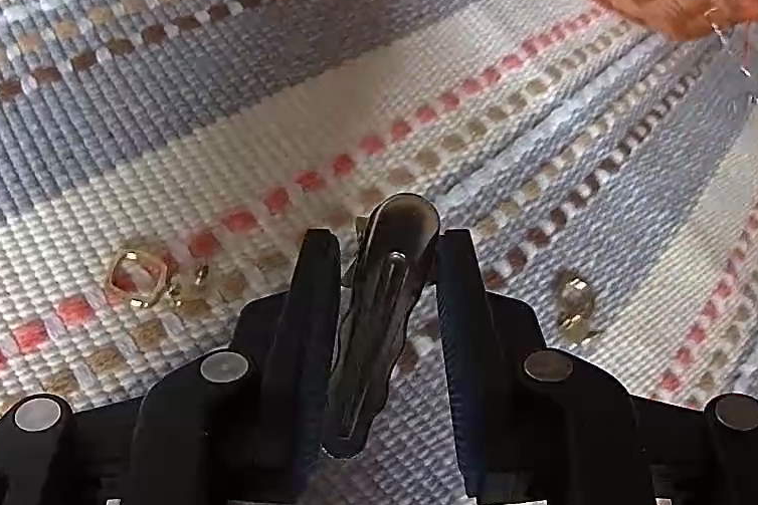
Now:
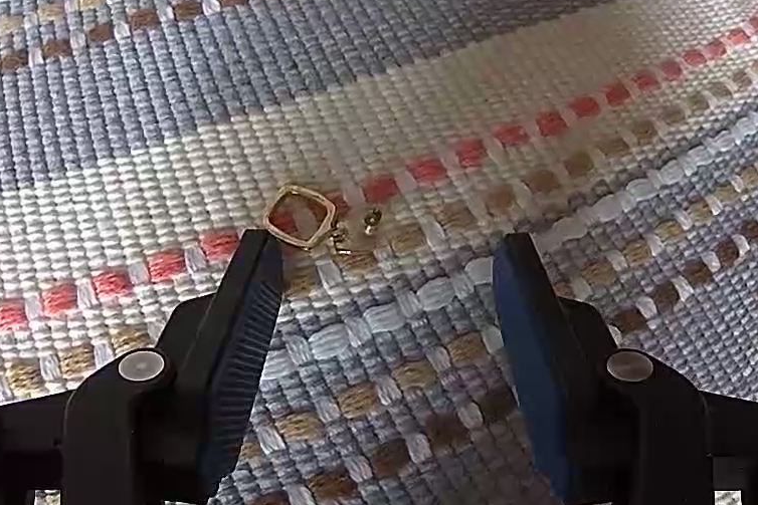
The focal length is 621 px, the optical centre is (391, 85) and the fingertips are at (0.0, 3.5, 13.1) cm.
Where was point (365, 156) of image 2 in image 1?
[184, 215]
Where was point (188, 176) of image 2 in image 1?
[34, 251]
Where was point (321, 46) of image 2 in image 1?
[131, 115]
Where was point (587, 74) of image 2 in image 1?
[372, 115]
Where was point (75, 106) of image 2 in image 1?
out of view
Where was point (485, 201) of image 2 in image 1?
[294, 243]
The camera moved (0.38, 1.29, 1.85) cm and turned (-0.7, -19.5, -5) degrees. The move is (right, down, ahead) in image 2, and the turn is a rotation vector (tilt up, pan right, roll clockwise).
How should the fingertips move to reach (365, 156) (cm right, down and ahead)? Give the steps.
Same point in image 1: (184, 215)
Lens distortion: too large to triangulate
Depth by eye ≈ 14.9 cm
Right of the camera = (x - centre x) × depth / focal length = (365 - 391) × 14.9 / 621 = -0.6 cm
Down from the camera = (y - centre y) × depth / focal length = (156 - 85) × 14.9 / 621 = 1.7 cm
Offset = (right, down, depth) - fingertips = (-0.6, 1.7, 14.9) - (0.0, 3.5, 13.1) = (-0.6, -1.8, 1.8) cm
Between the fingers? no
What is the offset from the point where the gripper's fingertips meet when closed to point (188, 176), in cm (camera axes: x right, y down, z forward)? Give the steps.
Same point in image 1: (34, 251)
Lens distortion: too large to triangulate
Depth by eye ≈ 13.7 cm
Right of the camera ≈ -4.7 cm
Down from the camera ≈ 2.1 cm
Offset = (right, down, depth) - fingertips = (-4.7, 2.1, 13.7) - (0.0, 3.5, 13.1) = (-4.7, -1.4, 0.6) cm
Between the fingers? maybe
